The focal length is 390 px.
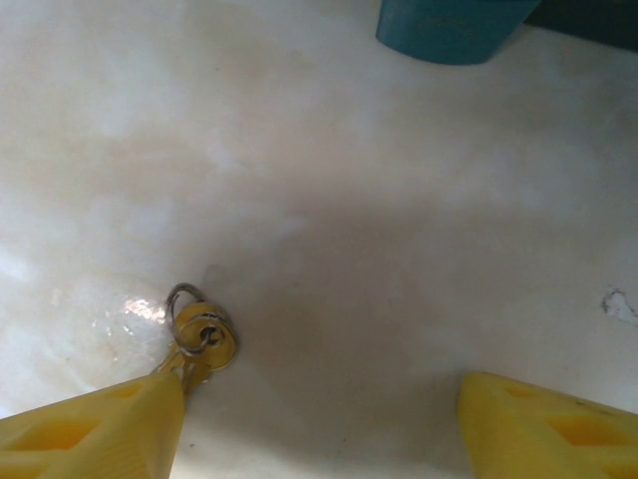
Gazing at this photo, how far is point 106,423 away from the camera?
0.224 feet

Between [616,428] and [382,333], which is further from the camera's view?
[382,333]

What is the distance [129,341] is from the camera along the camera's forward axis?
9.8 centimetres

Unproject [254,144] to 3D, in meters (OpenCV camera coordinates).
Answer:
(-0.015, -0.023, 0.089)

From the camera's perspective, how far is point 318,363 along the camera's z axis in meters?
0.10

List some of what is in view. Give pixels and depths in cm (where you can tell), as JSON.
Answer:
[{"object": "small thin metal key", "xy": [204, 341], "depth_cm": 9.5}, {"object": "thin grey wire ring", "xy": [182, 296]}]

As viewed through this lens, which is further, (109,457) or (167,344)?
(167,344)

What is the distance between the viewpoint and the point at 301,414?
0.319 ft

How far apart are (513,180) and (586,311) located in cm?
3.5

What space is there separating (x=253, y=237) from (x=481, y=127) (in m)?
0.06

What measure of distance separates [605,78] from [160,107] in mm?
97

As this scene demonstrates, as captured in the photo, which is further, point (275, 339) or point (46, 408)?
point (275, 339)

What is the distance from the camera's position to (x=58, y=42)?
0.09 metres

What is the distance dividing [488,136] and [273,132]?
4.7 centimetres

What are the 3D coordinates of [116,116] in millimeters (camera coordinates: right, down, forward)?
(-47, -30, 91)

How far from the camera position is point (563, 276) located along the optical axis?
88 millimetres

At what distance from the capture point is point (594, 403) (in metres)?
0.07

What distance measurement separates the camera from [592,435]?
7.0cm
